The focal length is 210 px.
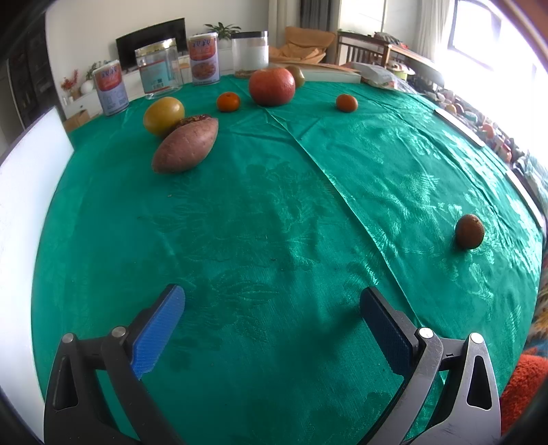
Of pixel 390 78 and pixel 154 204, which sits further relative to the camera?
pixel 390 78

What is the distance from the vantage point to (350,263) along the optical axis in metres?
0.129

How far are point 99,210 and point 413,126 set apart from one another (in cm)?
46.1

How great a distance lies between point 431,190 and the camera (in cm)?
17.7

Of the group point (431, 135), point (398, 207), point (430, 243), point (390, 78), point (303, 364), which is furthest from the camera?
point (390, 78)

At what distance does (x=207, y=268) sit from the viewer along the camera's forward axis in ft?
0.411

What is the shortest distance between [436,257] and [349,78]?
19.17 inches

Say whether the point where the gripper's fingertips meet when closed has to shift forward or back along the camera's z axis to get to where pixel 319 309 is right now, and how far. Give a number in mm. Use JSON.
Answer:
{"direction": "back", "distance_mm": 20}

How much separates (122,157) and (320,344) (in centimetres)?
27.8

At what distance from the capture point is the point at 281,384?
86mm

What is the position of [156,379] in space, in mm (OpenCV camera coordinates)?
(-64, 84, 82)

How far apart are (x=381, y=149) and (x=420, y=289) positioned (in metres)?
0.172

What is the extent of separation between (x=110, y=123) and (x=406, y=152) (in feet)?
1.634

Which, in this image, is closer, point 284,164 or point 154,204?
point 154,204

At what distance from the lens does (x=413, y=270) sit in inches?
4.88

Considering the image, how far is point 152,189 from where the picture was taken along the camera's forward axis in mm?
168

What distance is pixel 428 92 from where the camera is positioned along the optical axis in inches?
22.80

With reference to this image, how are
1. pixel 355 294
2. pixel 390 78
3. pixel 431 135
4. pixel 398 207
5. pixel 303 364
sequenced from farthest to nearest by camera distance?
pixel 390 78 → pixel 431 135 → pixel 398 207 → pixel 355 294 → pixel 303 364

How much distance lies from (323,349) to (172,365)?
8.3cm

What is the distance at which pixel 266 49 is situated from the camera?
35.3 cm

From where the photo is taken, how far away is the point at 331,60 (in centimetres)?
182.9

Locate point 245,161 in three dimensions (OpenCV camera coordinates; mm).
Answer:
(-24, -61, 190)

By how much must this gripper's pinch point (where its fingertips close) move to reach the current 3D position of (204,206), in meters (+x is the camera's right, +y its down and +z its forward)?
(-0.050, -0.050, 0.025)

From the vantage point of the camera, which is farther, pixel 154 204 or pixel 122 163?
pixel 122 163

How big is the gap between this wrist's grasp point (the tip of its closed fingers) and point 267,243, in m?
0.025

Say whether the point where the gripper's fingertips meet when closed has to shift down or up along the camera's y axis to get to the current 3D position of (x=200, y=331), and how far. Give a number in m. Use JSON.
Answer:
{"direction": "down", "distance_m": 0.023}

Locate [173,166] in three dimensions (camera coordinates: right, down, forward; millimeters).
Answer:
(-83, -51, 162)
